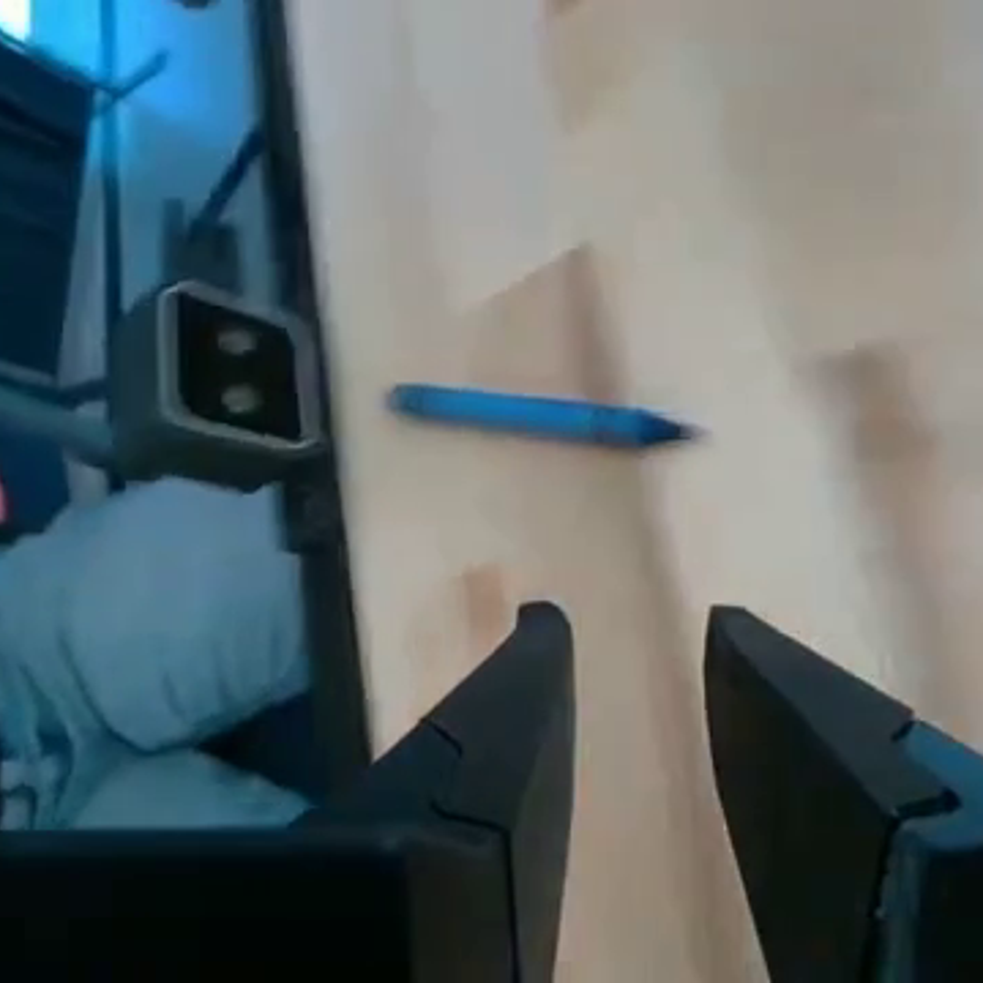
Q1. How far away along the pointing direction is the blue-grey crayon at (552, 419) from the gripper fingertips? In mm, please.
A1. 113mm.

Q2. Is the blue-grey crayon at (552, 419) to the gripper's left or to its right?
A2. Left.

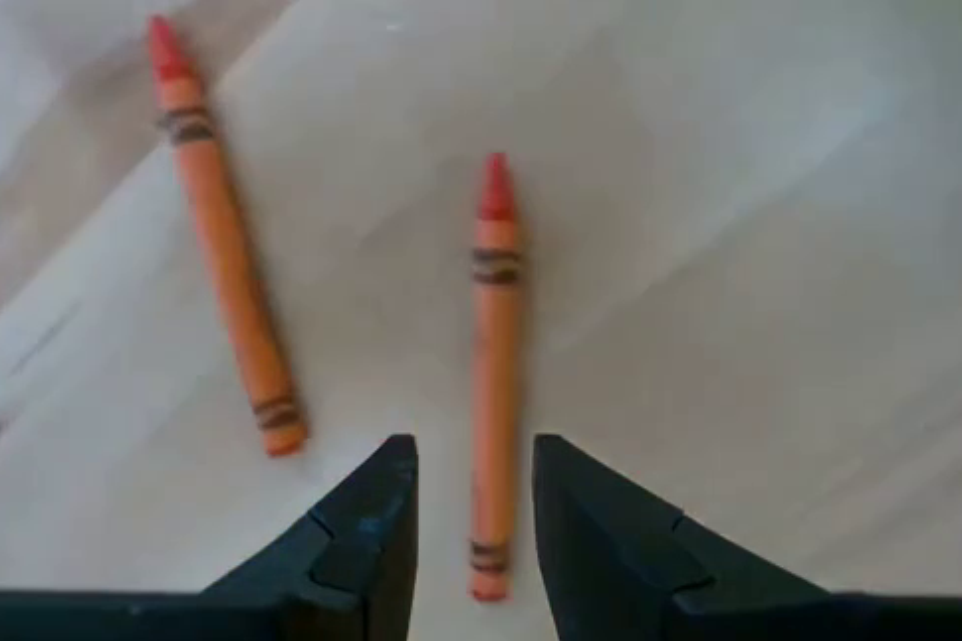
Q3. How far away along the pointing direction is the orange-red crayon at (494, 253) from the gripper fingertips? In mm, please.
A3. 25mm.

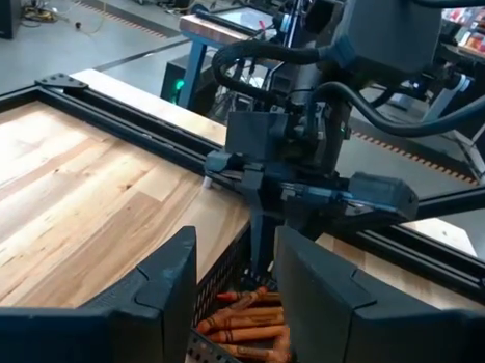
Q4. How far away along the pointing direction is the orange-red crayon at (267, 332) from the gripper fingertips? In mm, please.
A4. 142mm.

